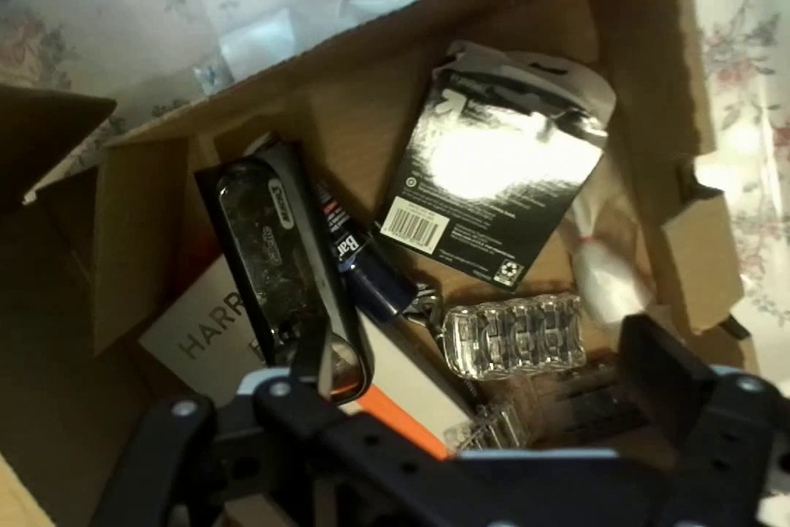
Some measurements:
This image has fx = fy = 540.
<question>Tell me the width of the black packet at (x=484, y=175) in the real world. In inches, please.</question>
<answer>3.7 in</answer>
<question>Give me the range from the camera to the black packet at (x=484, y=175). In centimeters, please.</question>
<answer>28.5 cm</answer>
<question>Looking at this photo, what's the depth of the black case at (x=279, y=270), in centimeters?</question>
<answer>28.7 cm</answer>
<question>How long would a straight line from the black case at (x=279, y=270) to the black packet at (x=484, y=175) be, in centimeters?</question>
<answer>12.1 cm</answer>
